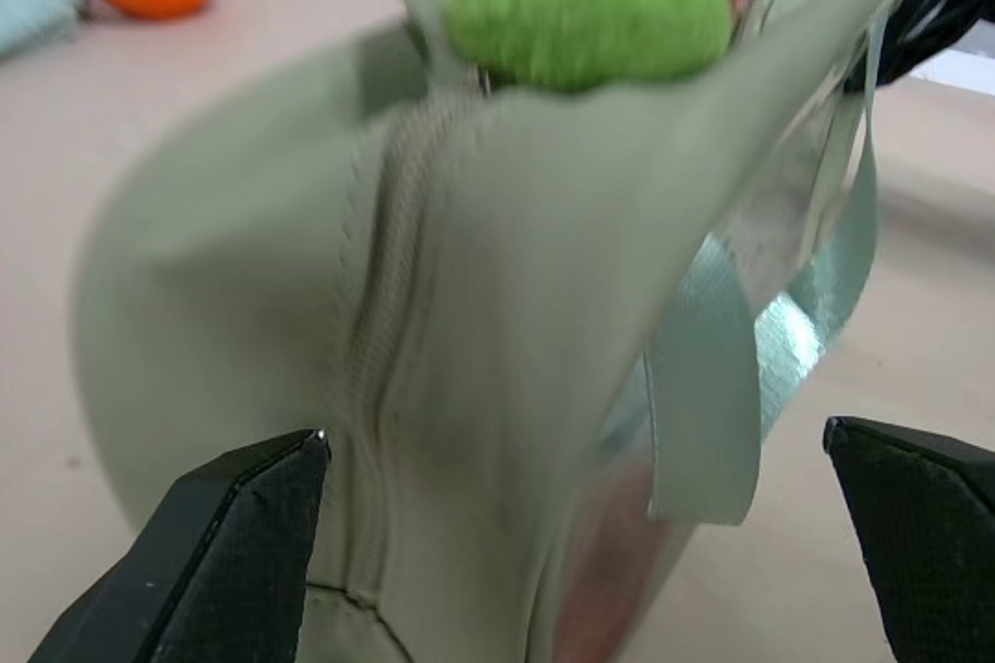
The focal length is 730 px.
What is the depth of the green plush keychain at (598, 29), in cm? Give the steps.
True size ≈ 4.1 cm
Edge pixels: (444, 29), (732, 29)
Apparent size = 732 - 444 = 288 px
Depth = focal length · true size / apparent size = 730 · 4.1 / 288 = 10.4 cm
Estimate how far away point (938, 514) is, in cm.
7.7
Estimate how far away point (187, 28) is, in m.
0.504
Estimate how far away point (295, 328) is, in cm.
10.1
